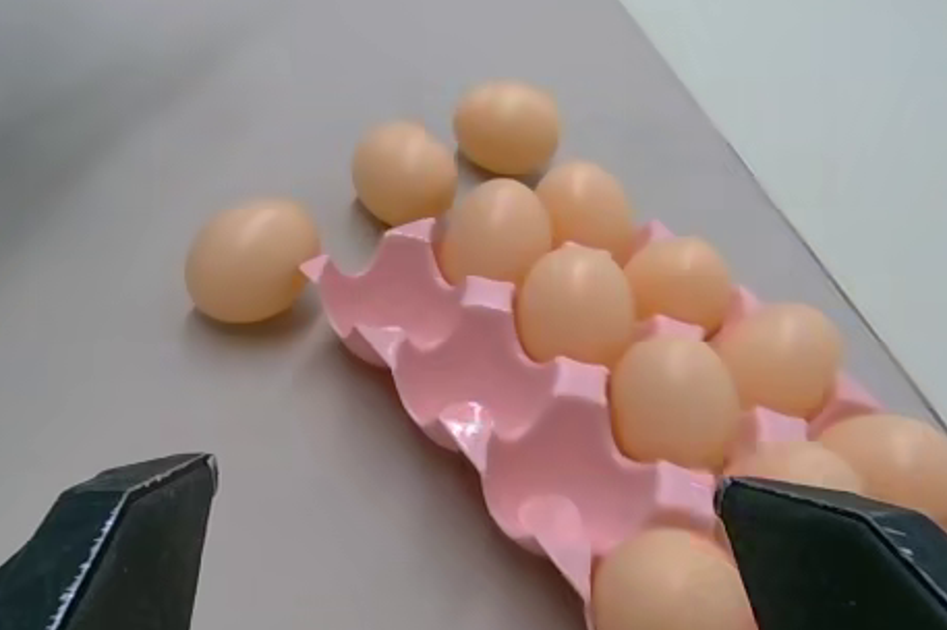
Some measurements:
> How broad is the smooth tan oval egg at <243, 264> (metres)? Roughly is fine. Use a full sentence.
The span of the smooth tan oval egg at <243, 264> from edge to edge is 0.04 metres.
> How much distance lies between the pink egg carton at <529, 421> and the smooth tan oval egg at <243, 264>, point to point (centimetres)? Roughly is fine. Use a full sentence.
Measured point to point, the pink egg carton at <529, 421> and the smooth tan oval egg at <243, 264> are 11 centimetres apart.
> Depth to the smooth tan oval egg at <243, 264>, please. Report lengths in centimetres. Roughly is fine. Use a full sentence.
Relative to the camera, the smooth tan oval egg at <243, 264> sits at a depth of 27 centimetres.
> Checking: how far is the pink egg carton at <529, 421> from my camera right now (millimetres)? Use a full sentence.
The pink egg carton at <529, 421> sits 247 millimetres from the camera.
